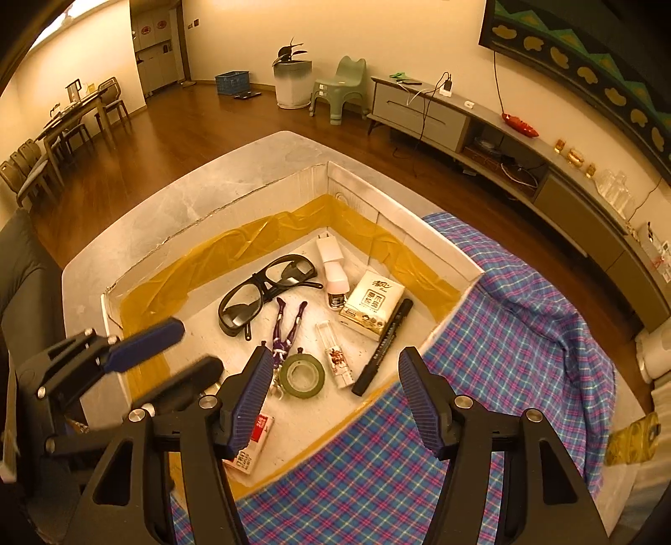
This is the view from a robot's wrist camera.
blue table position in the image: not in the image
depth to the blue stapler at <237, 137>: not in this picture
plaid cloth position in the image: <503, 356>
